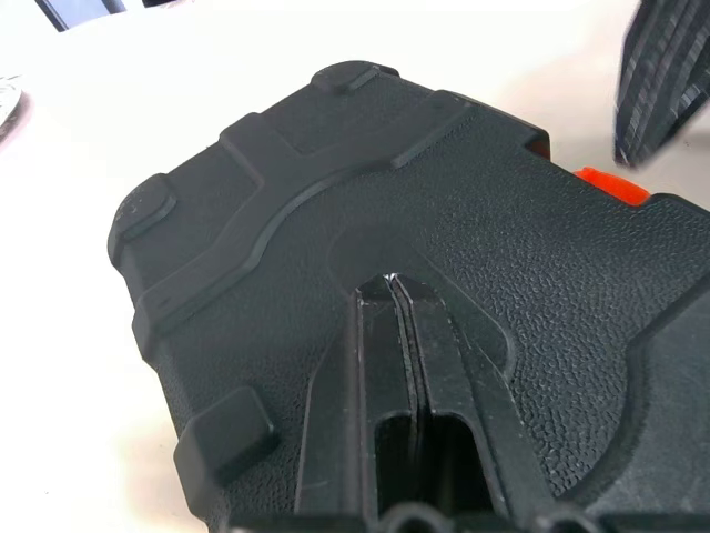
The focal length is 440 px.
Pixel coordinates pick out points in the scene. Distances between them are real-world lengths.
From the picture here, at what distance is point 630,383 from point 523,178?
6.0cm

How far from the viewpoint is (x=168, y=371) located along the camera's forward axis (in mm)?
117

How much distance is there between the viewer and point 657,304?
0.089 metres

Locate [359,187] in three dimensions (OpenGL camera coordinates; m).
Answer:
(0.002, 0.025, -0.134)

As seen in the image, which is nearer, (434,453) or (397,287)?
(434,453)

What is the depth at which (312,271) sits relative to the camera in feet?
0.395

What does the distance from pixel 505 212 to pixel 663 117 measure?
0.060 metres

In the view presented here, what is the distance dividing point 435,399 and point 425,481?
1.3 centimetres

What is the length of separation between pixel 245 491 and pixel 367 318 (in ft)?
0.150

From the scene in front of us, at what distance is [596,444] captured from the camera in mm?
75

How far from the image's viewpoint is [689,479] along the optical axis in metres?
0.070

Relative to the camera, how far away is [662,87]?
0.124m

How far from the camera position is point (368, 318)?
0.079m

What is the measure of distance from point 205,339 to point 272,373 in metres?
0.025

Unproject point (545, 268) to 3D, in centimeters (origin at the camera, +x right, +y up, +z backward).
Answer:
(4.4, 0.0, -10.1)

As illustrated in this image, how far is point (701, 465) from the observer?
0.071m

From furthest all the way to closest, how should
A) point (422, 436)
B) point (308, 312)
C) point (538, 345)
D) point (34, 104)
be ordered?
1. point (34, 104)
2. point (308, 312)
3. point (538, 345)
4. point (422, 436)

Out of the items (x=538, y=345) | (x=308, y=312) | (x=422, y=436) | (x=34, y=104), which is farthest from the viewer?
(x=34, y=104)

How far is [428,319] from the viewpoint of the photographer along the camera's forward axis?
0.267 feet

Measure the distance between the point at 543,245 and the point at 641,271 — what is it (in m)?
0.021

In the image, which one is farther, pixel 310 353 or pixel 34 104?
pixel 34 104

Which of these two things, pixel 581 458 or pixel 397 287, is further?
pixel 397 287

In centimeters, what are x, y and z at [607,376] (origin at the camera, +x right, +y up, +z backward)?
(4.8, -2.1, -8.2)
